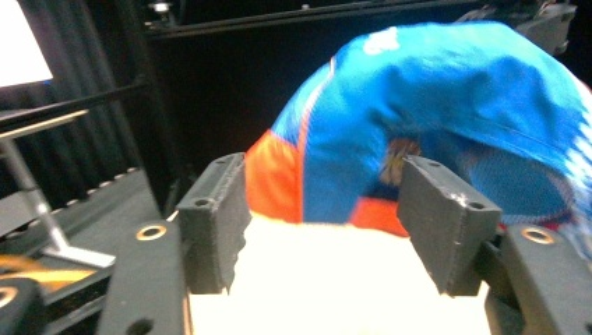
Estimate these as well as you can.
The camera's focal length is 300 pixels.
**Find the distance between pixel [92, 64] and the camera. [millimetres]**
Roughly 2183 millimetres from the viewpoint.

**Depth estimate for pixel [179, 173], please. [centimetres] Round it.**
About 147 centimetres from the camera.

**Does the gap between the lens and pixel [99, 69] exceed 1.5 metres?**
yes

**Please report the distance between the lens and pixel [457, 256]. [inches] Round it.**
Roughly 3 inches from the viewpoint.

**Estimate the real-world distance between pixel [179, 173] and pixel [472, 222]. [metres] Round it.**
Roughly 1.53 metres in a straight line.

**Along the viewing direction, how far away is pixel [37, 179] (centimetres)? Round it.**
Pixel [37, 179] sits about 188 centimetres away.

